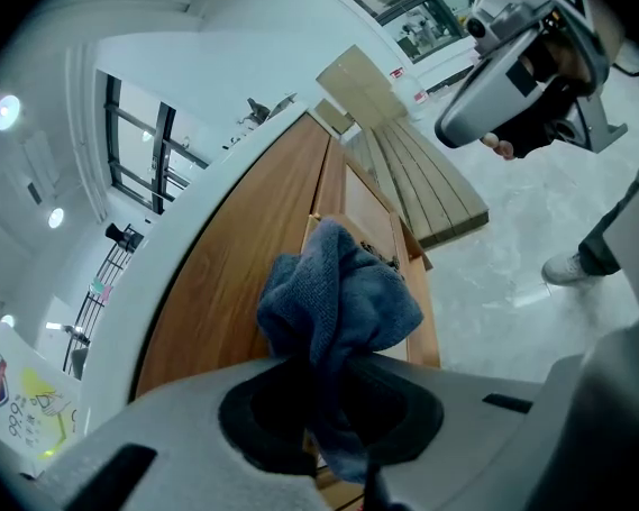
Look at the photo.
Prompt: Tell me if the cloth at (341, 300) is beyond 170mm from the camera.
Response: No.

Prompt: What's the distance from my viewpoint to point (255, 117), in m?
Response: Estimated at 1.407m.

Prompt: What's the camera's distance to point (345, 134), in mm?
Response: The camera is 1936mm from point (345, 134).

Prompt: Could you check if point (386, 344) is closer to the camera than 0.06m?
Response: No.

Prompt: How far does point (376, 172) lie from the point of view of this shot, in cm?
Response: I'd say 109.5cm.

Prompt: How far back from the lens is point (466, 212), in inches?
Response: Looks like 22.2in.

